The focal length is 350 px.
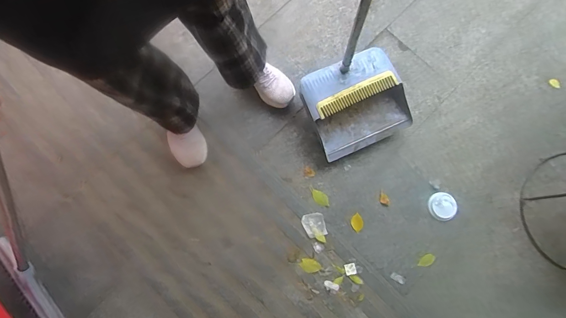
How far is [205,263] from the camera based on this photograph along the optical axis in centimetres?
104.2

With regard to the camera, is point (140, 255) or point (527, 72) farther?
point (527, 72)

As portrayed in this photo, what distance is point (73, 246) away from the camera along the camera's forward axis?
1033 mm

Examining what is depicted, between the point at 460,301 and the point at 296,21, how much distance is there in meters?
1.026

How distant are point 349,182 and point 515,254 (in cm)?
54.7

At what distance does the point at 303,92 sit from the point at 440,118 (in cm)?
47.9

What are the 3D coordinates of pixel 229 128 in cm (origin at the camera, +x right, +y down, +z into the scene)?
(-17.6, -9.9, 114.2)

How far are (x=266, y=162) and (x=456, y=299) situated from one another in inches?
27.49

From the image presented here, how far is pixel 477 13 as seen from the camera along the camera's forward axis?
4.006 feet

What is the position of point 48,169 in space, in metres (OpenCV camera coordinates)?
(-0.733, 0.032, 1.093)

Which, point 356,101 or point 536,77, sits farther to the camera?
point 536,77

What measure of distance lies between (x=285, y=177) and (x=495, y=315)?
0.727 meters

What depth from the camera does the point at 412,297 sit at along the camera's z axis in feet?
3.357

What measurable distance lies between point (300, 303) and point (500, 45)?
1.076 meters

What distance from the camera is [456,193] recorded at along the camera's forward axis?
42.85 inches

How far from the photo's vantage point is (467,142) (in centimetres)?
111.4

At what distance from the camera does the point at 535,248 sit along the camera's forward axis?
106.8cm

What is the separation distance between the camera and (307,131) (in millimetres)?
1109

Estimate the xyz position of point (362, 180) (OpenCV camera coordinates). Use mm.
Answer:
(250, 68, 1092)

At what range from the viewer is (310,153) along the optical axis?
1.105 metres

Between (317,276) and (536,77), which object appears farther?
(536,77)
